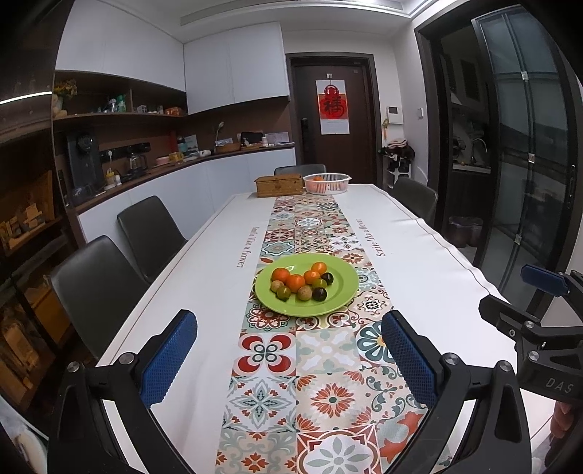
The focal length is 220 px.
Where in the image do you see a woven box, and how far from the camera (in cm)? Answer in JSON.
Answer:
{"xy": [280, 185], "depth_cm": 118.3}

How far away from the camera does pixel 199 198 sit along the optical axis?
1897 millimetres

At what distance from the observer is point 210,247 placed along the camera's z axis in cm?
72.0

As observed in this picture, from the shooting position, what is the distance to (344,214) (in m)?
0.86

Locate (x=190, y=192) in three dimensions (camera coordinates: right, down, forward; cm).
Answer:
(-83.2, -46.9, 173.1)

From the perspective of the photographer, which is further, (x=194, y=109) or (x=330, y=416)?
(x=194, y=109)

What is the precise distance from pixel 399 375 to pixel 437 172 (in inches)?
81.33

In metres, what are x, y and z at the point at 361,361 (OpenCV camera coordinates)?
(0.111, 0.174, 0.300)

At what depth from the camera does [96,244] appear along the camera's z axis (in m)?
0.67

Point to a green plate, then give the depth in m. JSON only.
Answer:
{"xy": [335, 299], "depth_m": 0.418}

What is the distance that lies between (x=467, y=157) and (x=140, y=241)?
3390 mm

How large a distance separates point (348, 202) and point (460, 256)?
0.60 m

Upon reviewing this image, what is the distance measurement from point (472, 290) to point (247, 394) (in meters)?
0.51

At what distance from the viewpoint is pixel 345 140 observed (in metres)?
2.35

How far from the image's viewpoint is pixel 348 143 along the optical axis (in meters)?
2.36

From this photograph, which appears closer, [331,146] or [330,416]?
[330,416]

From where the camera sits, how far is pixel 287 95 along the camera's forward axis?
172.5 centimetres

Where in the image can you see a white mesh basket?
(327, 182)

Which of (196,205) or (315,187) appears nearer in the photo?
(315,187)

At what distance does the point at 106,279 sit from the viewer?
0.67 metres
